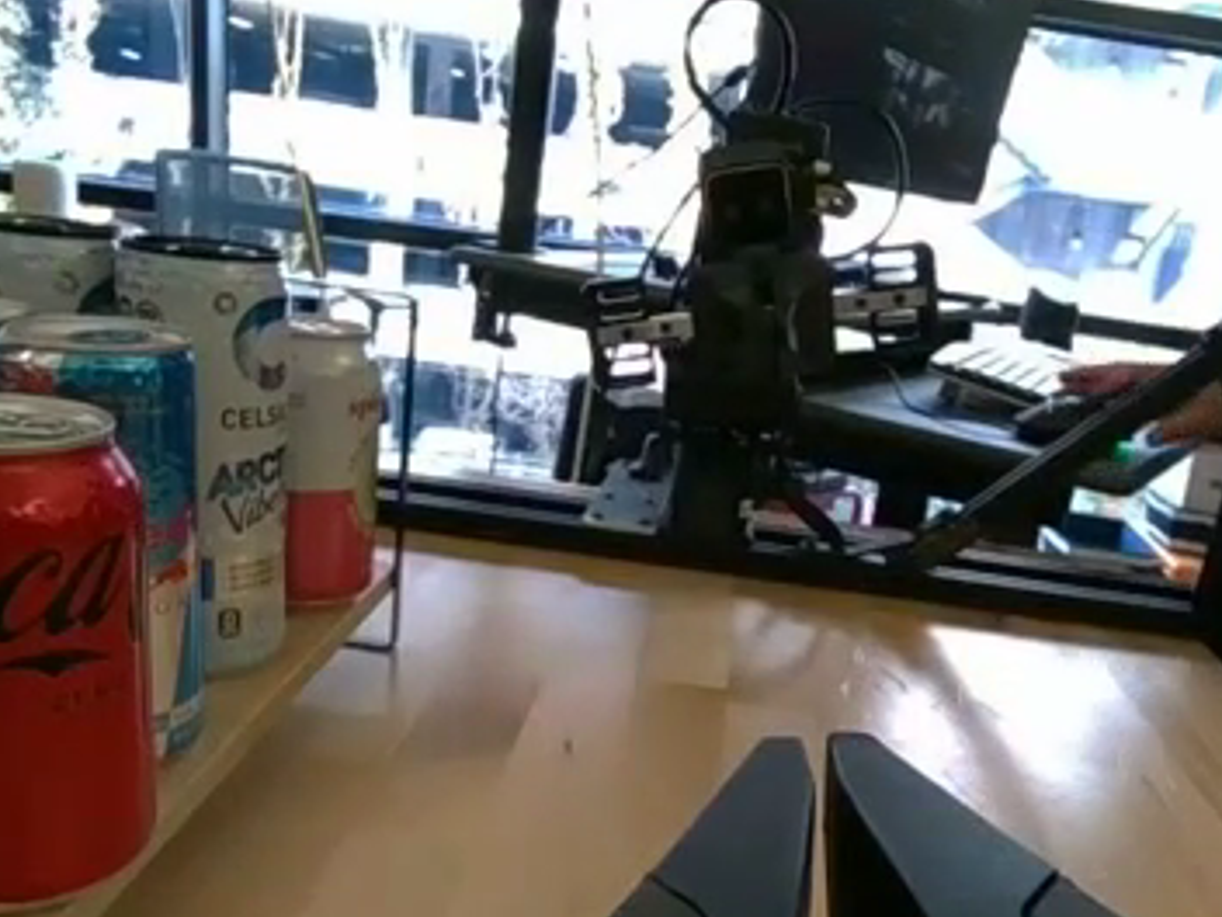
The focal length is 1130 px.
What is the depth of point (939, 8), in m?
1.200
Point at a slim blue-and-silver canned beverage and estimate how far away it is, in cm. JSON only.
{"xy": [109, 362], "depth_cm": 31.9}
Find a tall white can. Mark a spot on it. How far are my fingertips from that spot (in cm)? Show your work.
Where the fingertips would meet: at (805, 781), depth ≈ 11.0 cm
Tall white can: at (199, 283), depth ≈ 37.9 cm
Forward = object depth - fingertip depth = 37.9 - 11.0 = 26.9 cm
Right of the fingertips ≈ -18.0 cm
Down from the fingertips ≈ -12.1 cm
Total distance = sqrt(forward^2 + right^2 + down^2) = sqrt(26.9^2 + (-18.0)^2 + (-12.1)^2) = 34.6 cm
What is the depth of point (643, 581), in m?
0.724
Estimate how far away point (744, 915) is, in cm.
6.8
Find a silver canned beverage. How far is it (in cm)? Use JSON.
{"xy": [32, 258], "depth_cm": 37.6}
